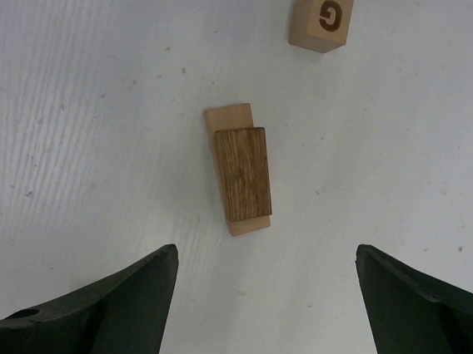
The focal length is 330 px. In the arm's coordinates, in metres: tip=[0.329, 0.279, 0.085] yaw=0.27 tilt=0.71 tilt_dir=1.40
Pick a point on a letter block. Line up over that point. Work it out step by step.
Letter block: pixel (321, 22)
Spot straight below the gripper: (232, 206)
Gap right in the image ≈ 0.064 m
Gap up in the image ≈ 0.117 m
Image right, in the arm's axes = (cos(yaw), sin(yaw)) = (cos(0.27), sin(0.27)) = (0.964, 0.267)
Image up, in the arm's axes = (-sin(yaw), cos(yaw)) = (-0.267, 0.964)
Move = gap right × image right + gap up × image up = 0.064 × (0.964, 0.267) + 0.117 × (-0.267, 0.964) = (0.030, 0.130) m
Goal = tip + move = (0.329, 0.279) + (0.030, 0.130) = (0.359, 0.409) m
Length of the move = √(0.030² + 0.130²) = 0.133 m
Already lined up (within 0.02 m)? 0.133 ≥ 0.02, so no
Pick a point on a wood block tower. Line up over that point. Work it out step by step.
Wood block tower: pixel (239, 171)
Spot straight below the gripper: (232, 206)
Gap right in the image ≈ 0.005 m
Gap up in the image ≈ 0.023 m
Image right, in the arm's axes = (cos(yaw), sin(yaw)) = (cos(0.27), sin(0.27)) = (0.964, 0.267)
Image up, in the arm's axes = (-sin(yaw), cos(yaw)) = (-0.267, 0.964)
Move = gap right × image right + gap up × image up = 0.005 × (0.964, 0.267) + 0.023 × (-0.267, 0.964) = (-0.001, 0.024) m
Goal = tip + move = (0.329, 0.279) + (-0.001, 0.024) = (0.328, 0.303) m
Length of the move = √((-0.001)² + 0.024²) = 0.024 m
Already lined up (within 0.02 m)? 0.024 ≥ 0.02, so no
